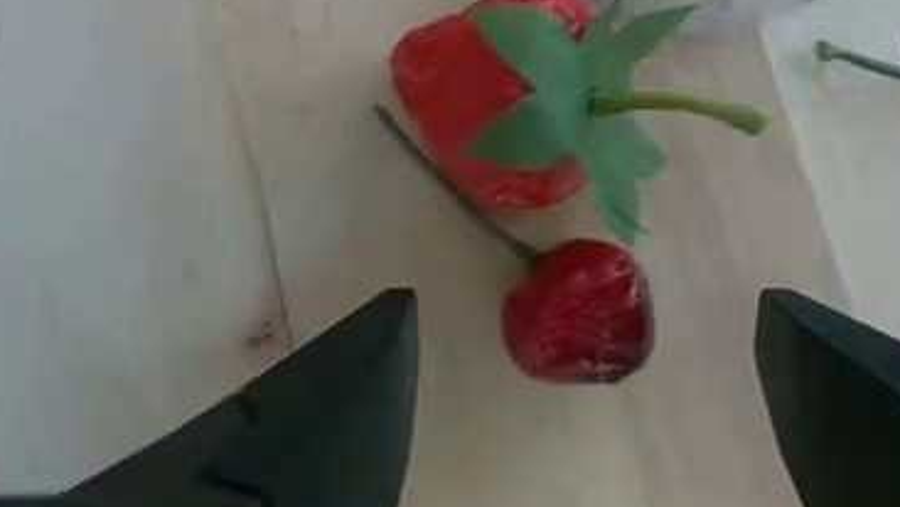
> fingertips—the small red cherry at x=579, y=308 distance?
0.2 in
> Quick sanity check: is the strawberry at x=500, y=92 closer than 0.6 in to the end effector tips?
nope
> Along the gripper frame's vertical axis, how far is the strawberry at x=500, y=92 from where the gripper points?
1.2 in up
